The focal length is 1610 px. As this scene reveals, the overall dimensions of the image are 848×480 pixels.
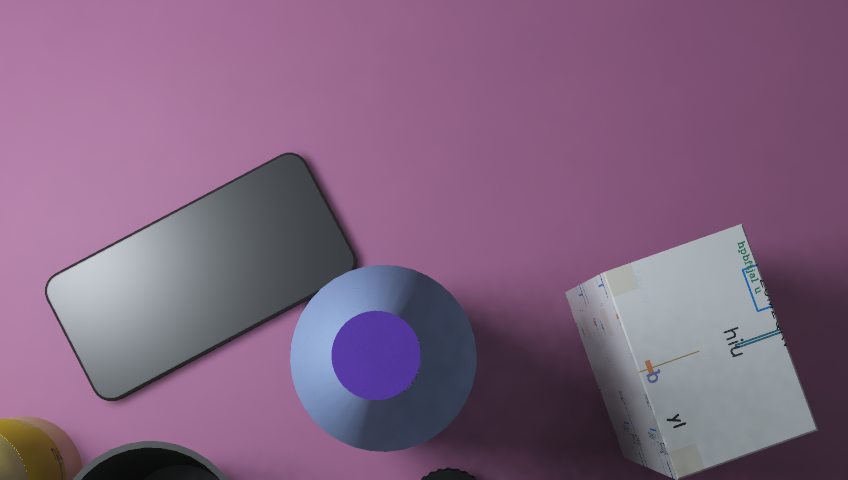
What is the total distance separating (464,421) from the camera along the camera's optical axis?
0.84 m

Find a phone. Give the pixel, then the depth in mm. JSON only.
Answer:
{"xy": [199, 276], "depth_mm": 835}

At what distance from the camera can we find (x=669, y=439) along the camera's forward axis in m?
0.66

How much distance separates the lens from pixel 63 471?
0.79 m

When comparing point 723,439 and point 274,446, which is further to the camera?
point 274,446

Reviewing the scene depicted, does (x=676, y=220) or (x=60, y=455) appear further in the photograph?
(x=676, y=220)

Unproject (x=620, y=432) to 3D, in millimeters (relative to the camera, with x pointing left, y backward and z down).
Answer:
(-99, -810, 97)

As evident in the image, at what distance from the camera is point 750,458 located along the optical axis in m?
0.84

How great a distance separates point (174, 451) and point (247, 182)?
162mm

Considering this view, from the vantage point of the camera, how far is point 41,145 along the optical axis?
84.8cm

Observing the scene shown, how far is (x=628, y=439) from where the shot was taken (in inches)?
30.92

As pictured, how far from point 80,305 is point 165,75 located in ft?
0.42

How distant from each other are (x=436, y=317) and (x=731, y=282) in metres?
0.13

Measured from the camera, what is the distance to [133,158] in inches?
33.38

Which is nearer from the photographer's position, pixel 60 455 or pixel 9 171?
pixel 60 455

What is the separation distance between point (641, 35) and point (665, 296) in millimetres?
229

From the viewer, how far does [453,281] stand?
84.3 cm

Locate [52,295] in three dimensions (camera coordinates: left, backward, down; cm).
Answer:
(19.3, -83.4, 2.9)
